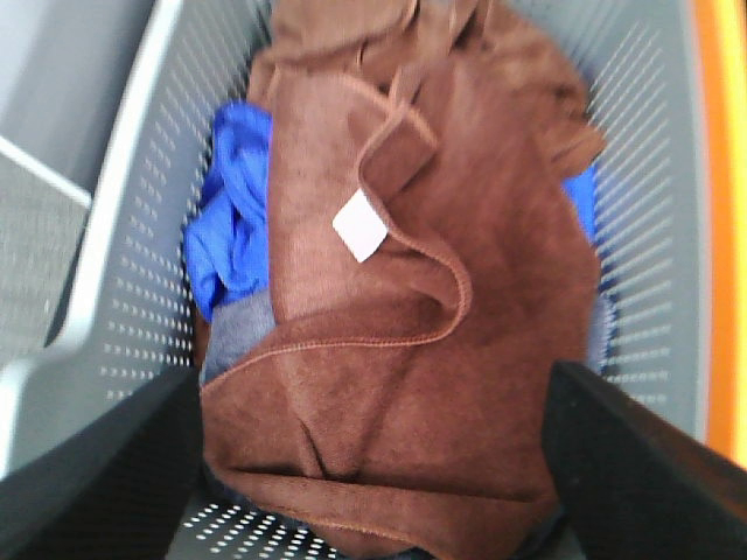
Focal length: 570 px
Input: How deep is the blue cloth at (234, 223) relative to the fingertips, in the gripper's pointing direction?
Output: 9.4 inches
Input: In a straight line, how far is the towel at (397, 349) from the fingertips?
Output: 6.5 inches
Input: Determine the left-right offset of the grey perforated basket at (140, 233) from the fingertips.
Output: 4.4 inches left
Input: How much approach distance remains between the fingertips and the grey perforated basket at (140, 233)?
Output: 6.8 inches
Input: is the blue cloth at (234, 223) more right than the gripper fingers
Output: no
